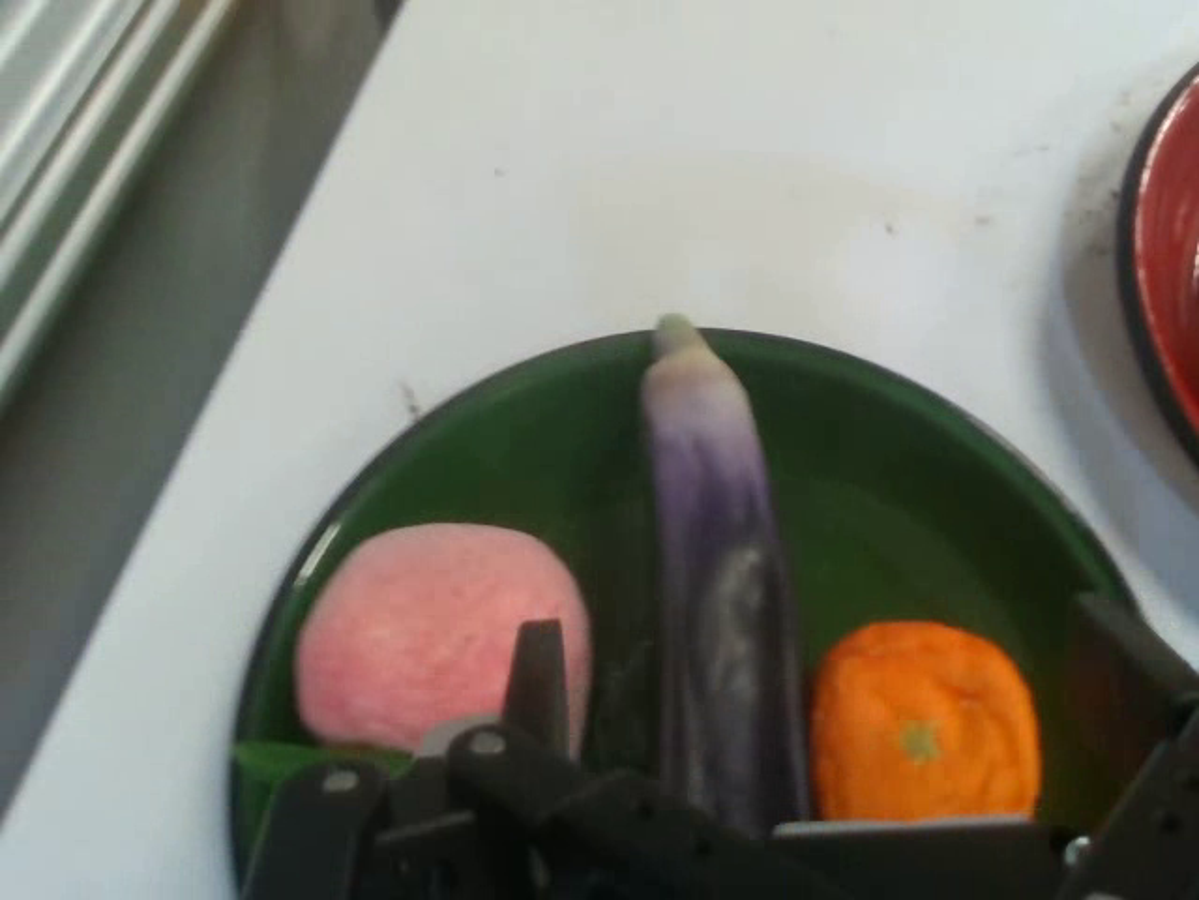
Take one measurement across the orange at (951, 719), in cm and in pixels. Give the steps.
Actual span: about 4.8 cm
Edges: (811, 725), (1036, 716)
Span in the image = sqrt((1036 - 811)^2 + (725 - 716)^2) = 225 px
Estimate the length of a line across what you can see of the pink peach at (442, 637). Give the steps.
Actual span: about 6.7 cm
Edges: (299, 636), (591, 640)
Span in the image = sqrt((591 - 299)^2 + (640 - 636)^2) = 292 px
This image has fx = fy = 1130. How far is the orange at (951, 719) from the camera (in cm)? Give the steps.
Depth = focal length * actual span / span in the image = 1130 * 4.8 / 225 = 24.1 cm
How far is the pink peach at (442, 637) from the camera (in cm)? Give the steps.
Depth = focal length * actual span / span in the image = 1130 * 6.7 / 292 = 25.9 cm
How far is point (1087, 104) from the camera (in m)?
0.381
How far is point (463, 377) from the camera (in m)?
0.349
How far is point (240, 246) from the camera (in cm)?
70.3
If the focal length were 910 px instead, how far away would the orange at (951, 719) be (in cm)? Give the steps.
Depth = focal length * actual span / span in the image = 910 * 4.8 / 225 = 19.4 cm
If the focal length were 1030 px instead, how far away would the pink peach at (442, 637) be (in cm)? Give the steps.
Depth = focal length * actual span / span in the image = 1030 * 6.7 / 292 = 23.6 cm
